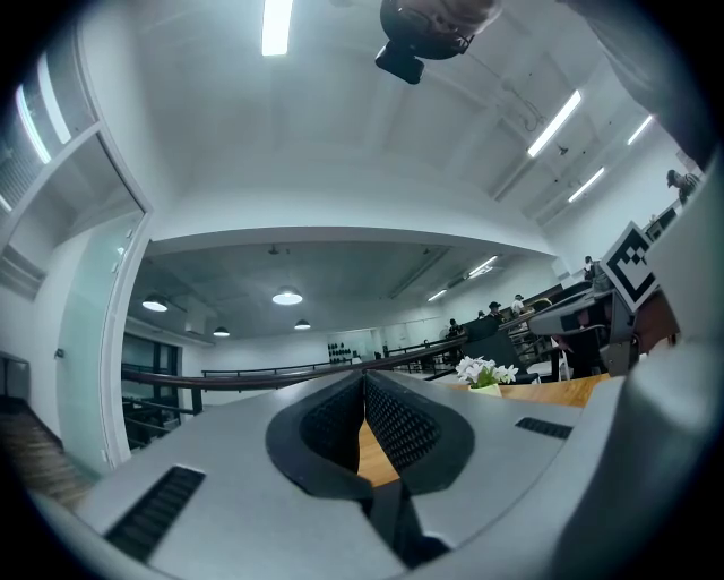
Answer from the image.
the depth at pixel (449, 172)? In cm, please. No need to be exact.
Roughly 289 cm.
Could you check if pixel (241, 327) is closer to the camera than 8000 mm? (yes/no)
Yes.
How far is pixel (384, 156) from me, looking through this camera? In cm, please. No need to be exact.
Roughly 254 cm.
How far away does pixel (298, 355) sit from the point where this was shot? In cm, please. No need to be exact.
Roughly 603 cm.
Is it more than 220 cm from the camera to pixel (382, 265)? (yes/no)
Yes.
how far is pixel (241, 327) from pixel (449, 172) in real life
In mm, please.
Roughly 7808 mm.
